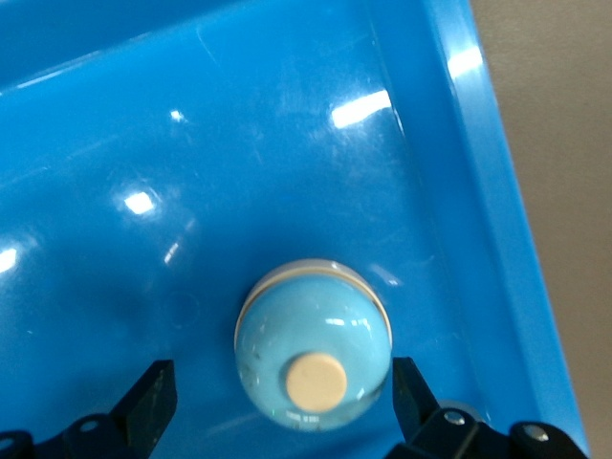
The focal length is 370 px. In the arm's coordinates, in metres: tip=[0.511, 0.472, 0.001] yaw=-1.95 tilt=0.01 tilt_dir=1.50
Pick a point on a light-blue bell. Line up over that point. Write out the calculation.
Light-blue bell: pixel (314, 358)
Going straight down, the gripper lands at: (283, 365)
Gap right in the image ≈ 0.013 m
Gap up in the image ≈ 0.021 m
Image right, in the arm's axes = (cos(yaw), sin(yaw)) = (cos(-1.95), sin(-1.95)) = (-0.370, -0.929)
Image up, in the arm's axes = (-sin(yaw), cos(yaw)) = (0.929, -0.370)
Move = gap right * image right + gap up * image up = 0.013 * (-0.370, -0.929) + 0.021 * (0.929, -0.370) = (0.015, -0.020) m
Target = tip + move = (0.511, 0.472) + (0.015, -0.020) = (0.526, 0.452) m
Distance to move = sqrt(0.015^2 + (-0.020)^2) = 0.025 m
Lined up before the move (within 0.02 m)? 0.025 >= 0.02, so no
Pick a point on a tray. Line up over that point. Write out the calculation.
Tray: pixel (240, 143)
Going straight down, the gripper lands at: (283, 365)
Gap right in the image ≈ -0.017 m
Gap up in the image ≈ 0.096 m
Image right, in the arm's axes = (cos(yaw), sin(yaw)) = (cos(-1.95), sin(-1.95)) = (-0.370, -0.929)
Image up, in the arm's axes = (-sin(yaw), cos(yaw)) = (0.929, -0.370)
Move = gap right * image right + gap up * image up = -0.017 * (-0.370, -0.929) + 0.096 * (0.929, -0.370) = (0.095, -0.020) m
Target = tip + move = (0.511, 0.472) + (0.095, -0.020) = (0.606, 0.452) m
Distance to move = sqrt(0.095^2 + (-0.020)^2) = 0.097 m
Lined up before the move (within 0.02 m)? 0.097 >= 0.02, so no
